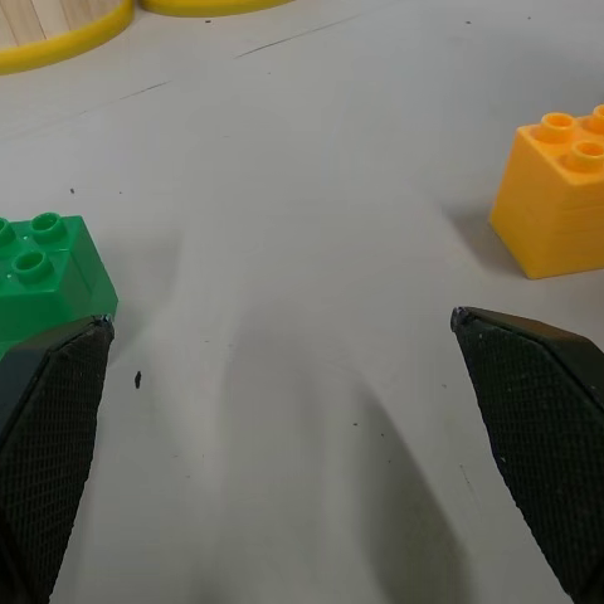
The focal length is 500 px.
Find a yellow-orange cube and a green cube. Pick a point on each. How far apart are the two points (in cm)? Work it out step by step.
Yellow-orange cube: pixel (574, 191), depth ≈ 13.1 cm
Green cube: pixel (29, 281), depth ≈ 12.9 cm
Gap across the image ≈ 14.6 cm
Depth gap = 13.1 - 12.9 = 0.2 cm
Distance = √(gap across the image² + depth gap²) = √(14.6² + 0.2²) = 14.6 cm
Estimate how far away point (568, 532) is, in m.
0.067
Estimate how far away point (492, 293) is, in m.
0.150
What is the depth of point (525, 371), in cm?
7.7
